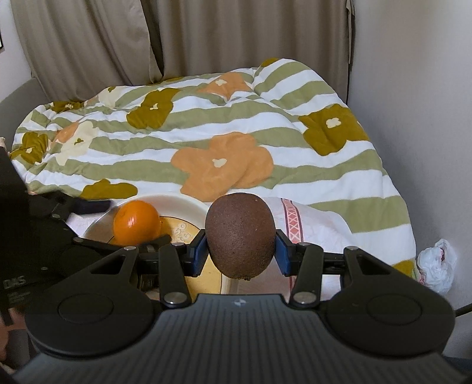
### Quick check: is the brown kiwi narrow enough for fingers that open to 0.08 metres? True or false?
True

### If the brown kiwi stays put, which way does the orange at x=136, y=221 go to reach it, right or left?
Right

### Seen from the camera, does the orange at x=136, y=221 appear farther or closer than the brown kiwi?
Farther

